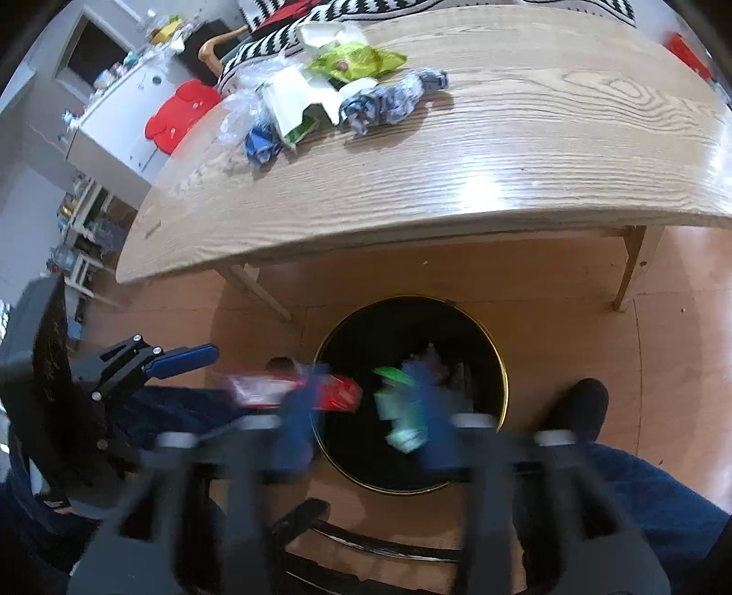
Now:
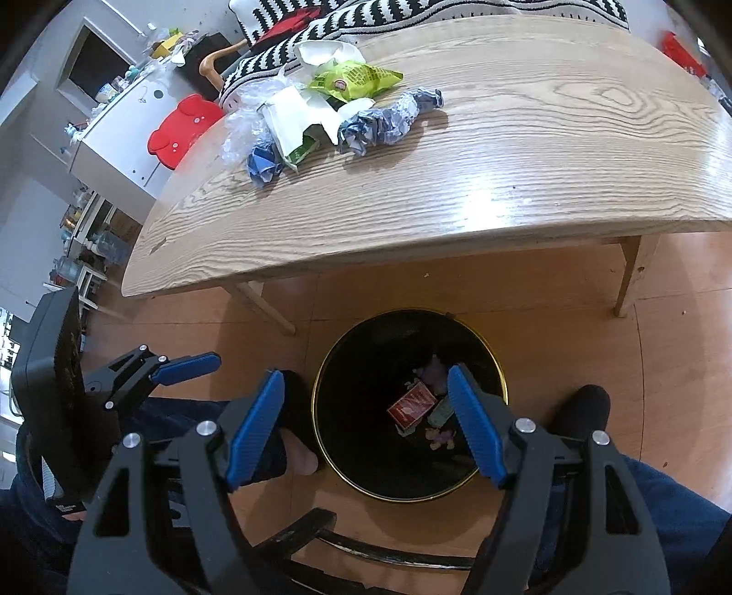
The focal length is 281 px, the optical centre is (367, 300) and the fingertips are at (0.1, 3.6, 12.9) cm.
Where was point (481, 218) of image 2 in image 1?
[487, 199]
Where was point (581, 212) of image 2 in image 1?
[590, 198]
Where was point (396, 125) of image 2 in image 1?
[399, 103]
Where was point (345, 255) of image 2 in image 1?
[344, 235]
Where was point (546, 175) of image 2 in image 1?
[554, 159]
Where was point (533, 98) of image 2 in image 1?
[540, 84]
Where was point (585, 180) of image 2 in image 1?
[594, 166]
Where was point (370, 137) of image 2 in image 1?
[372, 115]
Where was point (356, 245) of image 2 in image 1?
[355, 224]
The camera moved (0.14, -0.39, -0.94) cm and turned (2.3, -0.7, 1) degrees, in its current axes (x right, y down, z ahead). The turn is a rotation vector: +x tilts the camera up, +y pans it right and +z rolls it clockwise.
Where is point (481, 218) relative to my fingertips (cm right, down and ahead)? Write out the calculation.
Same point in image 1: (487, 199)
Lens distortion: too large to triangulate
Estimated depth ≈ 14.7 cm
Right of the camera ≈ 6.6 cm
Down from the camera ≈ -4.7 cm
Offset = (right, down, depth) - fingertips = (6.6, -4.7, 14.7) - (0.1, 3.6, 12.9) = (6.5, -8.3, 1.8) cm
If I closed now, would that point be between the fingertips? no
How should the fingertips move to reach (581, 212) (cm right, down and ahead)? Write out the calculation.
Same point in image 1: (590, 198)
Lens distortion: too large to triangulate
Estimated depth ≈ 12.1 cm
Right of the camera ≈ 12.3 cm
Down from the camera ≈ -5.0 cm
Offset = (right, down, depth) - fingertips = (12.3, -5.0, 12.1) - (0.1, 3.6, 12.9) = (12.2, -8.6, -0.8) cm
If I closed now, would that point be between the fingertips? no
